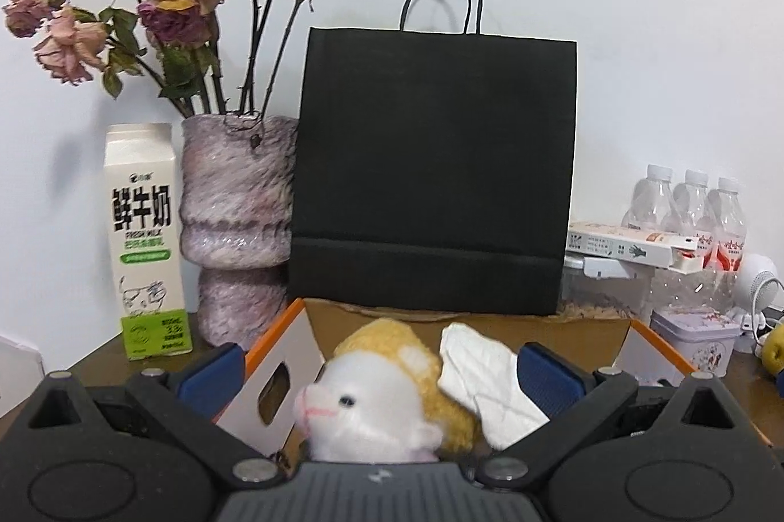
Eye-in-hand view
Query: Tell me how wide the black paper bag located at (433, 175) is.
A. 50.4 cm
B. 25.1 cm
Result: B
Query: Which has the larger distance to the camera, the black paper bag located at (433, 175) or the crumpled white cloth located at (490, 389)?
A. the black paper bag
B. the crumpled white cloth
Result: A
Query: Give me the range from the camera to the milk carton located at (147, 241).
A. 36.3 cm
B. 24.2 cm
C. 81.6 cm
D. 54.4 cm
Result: A
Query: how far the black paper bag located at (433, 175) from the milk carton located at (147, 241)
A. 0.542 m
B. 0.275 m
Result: B
